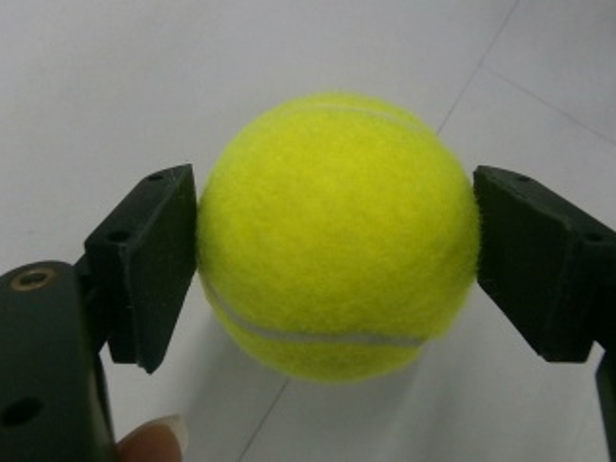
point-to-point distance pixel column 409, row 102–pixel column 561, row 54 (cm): 7.9
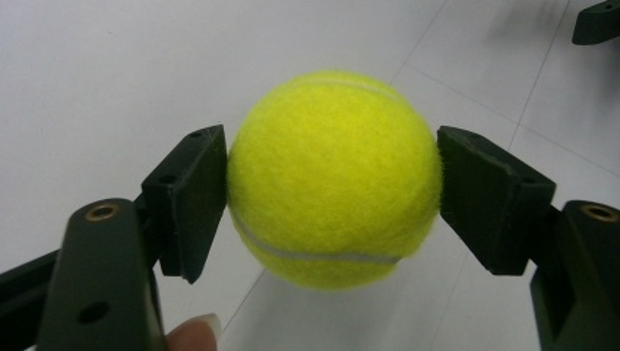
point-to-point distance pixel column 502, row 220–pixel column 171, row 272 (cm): 8.1
